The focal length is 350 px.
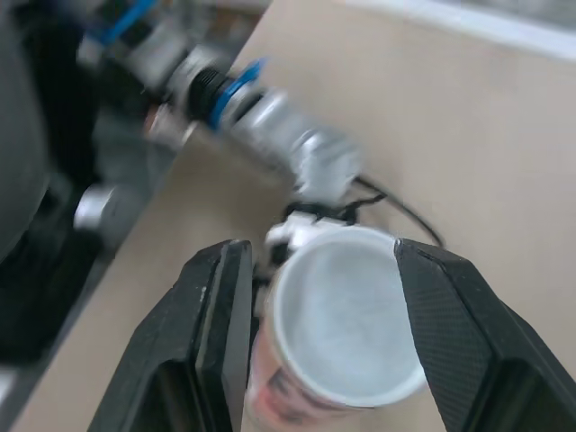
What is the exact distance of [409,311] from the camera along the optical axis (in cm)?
9.9

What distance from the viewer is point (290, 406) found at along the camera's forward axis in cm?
15.7

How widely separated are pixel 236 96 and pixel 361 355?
0.227 metres

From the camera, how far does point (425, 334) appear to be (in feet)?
0.270

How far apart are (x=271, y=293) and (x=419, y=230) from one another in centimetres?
24.2

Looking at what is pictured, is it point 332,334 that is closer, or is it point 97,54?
point 332,334

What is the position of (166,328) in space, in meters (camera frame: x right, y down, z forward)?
(-0.022, 0.020, 0.062)

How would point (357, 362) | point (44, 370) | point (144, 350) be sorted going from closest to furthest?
1. point (144, 350)
2. point (357, 362)
3. point (44, 370)

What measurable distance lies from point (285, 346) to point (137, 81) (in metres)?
0.279

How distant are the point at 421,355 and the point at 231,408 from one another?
0.049 m

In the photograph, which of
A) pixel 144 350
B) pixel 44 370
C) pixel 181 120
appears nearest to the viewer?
pixel 144 350

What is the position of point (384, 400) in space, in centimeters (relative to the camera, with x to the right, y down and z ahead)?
(3.2, 6.2, 11.6)

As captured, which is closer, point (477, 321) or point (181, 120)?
point (477, 321)

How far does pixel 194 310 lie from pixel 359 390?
8.0 centimetres

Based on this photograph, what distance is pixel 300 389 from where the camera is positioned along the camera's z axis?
13.0cm

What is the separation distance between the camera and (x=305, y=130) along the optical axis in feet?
0.919

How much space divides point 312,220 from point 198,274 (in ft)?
0.600

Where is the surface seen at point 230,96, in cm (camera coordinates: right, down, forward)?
(-4.6, -9.7, 28.6)

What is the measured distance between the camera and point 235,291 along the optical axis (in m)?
0.071

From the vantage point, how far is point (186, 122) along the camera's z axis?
0.329 m

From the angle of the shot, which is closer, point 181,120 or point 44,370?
point 44,370

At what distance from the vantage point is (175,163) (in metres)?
0.363

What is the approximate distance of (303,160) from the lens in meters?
0.269
